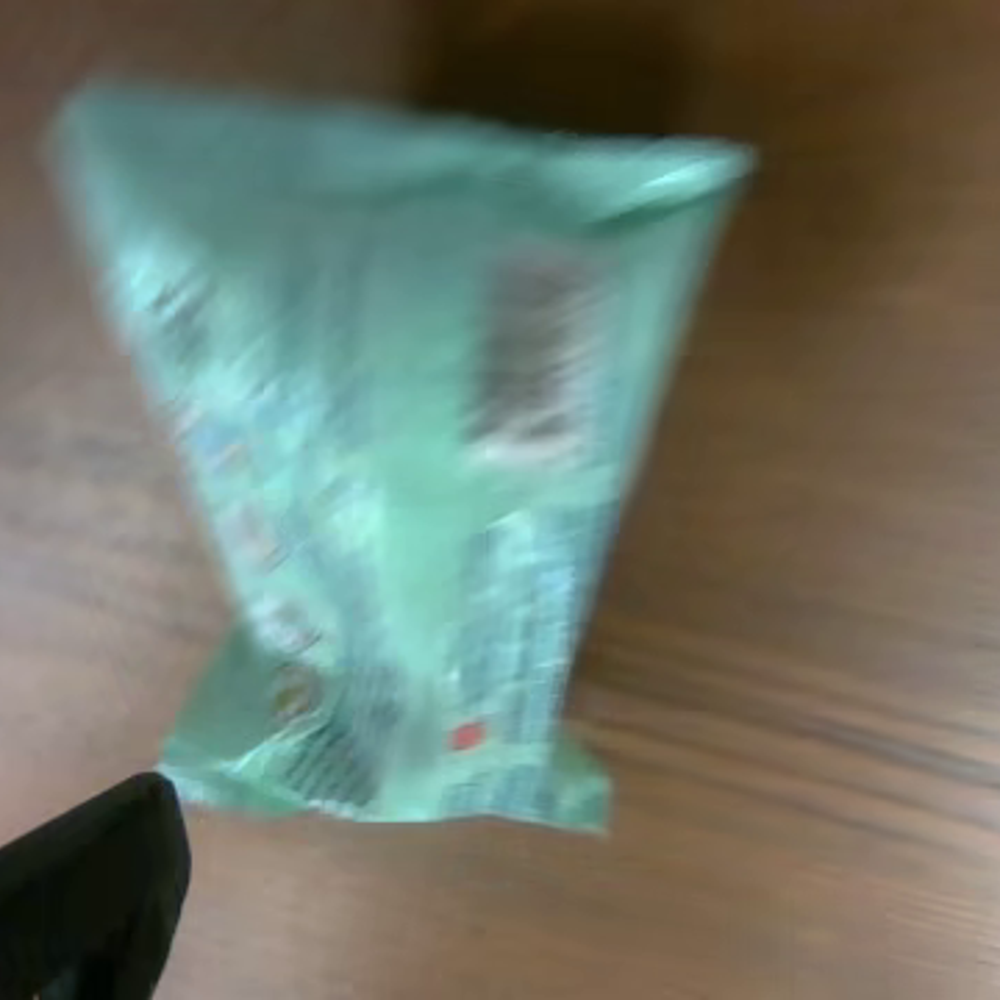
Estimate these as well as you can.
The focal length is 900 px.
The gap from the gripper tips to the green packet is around 6.2 cm.
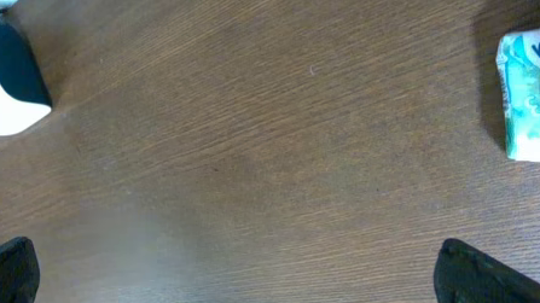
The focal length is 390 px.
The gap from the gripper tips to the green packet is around 21.4 cm.
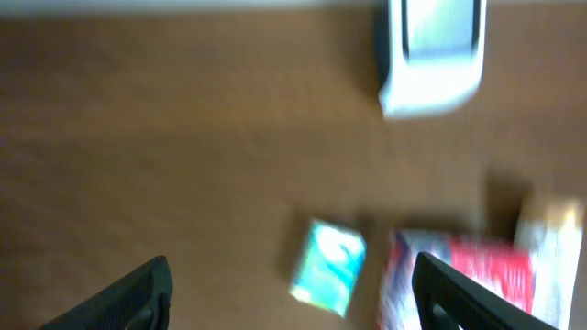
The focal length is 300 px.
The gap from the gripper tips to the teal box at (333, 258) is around 19.3 cm.
